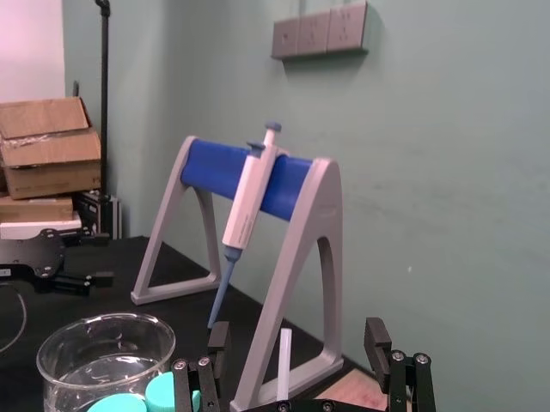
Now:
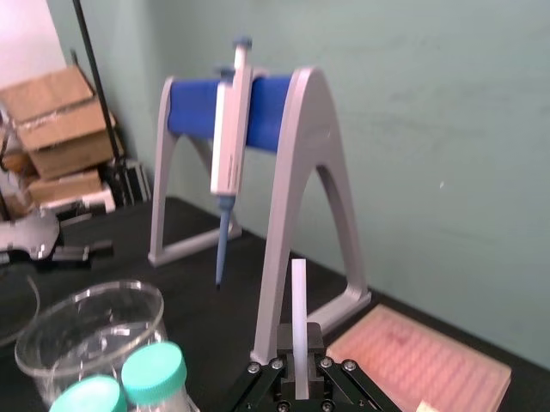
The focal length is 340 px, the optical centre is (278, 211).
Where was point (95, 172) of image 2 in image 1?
[69, 199]
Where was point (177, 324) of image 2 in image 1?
hidden
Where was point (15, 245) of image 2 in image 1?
[22, 261]
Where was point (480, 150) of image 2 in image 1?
[445, 244]
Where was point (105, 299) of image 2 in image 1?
[116, 325]
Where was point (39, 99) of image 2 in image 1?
[33, 121]
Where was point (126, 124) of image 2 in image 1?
[112, 159]
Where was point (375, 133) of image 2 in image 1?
[356, 213]
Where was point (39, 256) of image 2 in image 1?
[44, 275]
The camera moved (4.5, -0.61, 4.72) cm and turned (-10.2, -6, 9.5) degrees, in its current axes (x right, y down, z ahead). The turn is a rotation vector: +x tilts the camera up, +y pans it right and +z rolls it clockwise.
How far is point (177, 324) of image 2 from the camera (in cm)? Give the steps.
In image 1: hidden, so can't triangulate
Depth ≈ 40.3 cm
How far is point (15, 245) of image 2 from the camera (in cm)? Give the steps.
In image 1: (22, 261)
Lens distortion: small
Without the rotation = (22, 261) rotated by (10.2, 6, -9.5) degrees = (84, 234)
Disparity in x = 84 - 15 = 69 px
Pixels from centre = 84 - 278 = -194 px
Depth = (focal length * move right - pixels from centre * move ahead) / disparity = (340 * 4.5 - (-194) * 4.72) / 69 = (1530 - (-915.68)) / 69 = 2445.68 / 69 = 35.4 cm
